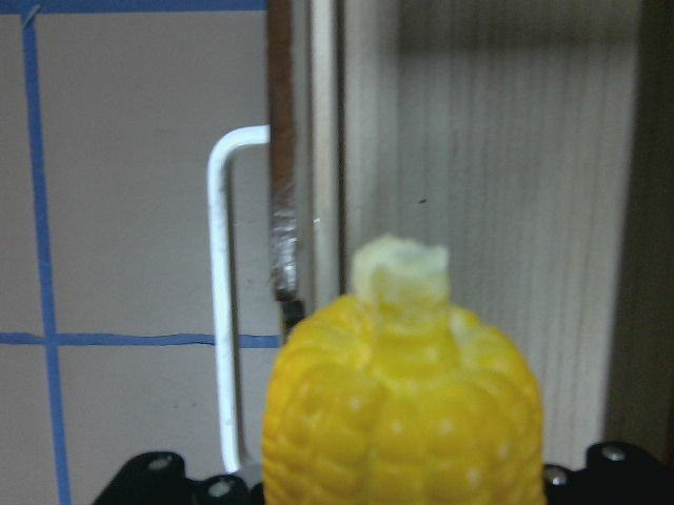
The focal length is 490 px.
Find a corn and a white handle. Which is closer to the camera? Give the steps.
Corn: pixel (403, 400), depth ≈ 10.2 cm
White handle: pixel (228, 355), depth ≈ 22.2 cm
Depths: 10.2 < 22.2
Answer: corn
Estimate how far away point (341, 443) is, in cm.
9.7
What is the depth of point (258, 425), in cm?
38.8
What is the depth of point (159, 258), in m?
0.366
